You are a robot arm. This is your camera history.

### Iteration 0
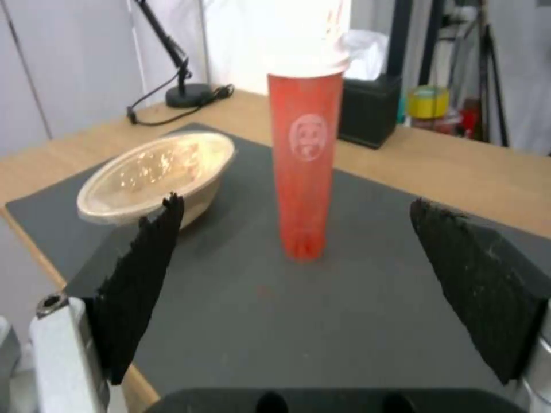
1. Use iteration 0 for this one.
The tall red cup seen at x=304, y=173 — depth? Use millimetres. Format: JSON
{"estimate_mm": 288}
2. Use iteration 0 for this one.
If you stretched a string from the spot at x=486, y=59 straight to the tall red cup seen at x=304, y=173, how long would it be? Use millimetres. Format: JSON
{"estimate_mm": 2317}

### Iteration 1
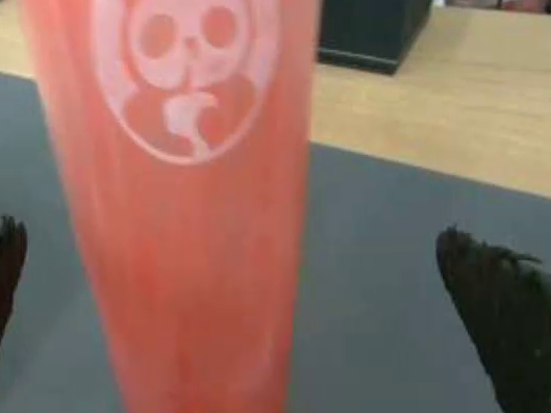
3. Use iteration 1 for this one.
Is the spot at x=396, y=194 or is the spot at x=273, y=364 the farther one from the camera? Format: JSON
{"estimate": "spot at x=396, y=194"}
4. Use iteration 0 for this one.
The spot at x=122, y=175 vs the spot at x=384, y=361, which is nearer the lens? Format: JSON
{"estimate": "spot at x=384, y=361"}
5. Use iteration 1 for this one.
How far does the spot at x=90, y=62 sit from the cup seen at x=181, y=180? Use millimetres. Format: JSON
{"estimate_mm": 24}
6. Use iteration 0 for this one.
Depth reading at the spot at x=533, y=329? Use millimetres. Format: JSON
{"estimate_mm": 72}
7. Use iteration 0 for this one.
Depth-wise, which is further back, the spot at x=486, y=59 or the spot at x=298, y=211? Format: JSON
{"estimate": "spot at x=486, y=59"}
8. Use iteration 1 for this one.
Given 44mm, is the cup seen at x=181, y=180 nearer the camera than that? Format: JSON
{"estimate": false}
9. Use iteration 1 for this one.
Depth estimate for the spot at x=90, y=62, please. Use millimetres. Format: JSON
{"estimate_mm": 89}
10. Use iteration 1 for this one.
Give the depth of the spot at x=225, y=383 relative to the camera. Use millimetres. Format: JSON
{"estimate_mm": 131}
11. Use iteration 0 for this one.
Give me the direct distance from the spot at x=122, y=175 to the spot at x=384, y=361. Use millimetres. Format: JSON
{"estimate_mm": 362}
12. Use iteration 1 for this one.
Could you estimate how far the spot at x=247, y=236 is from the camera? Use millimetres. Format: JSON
{"estimate_mm": 112}
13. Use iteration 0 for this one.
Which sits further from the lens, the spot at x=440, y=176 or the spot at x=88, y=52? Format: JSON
{"estimate": "spot at x=88, y=52"}
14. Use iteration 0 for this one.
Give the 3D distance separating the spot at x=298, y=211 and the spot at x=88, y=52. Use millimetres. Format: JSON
{"estimate_mm": 1130}
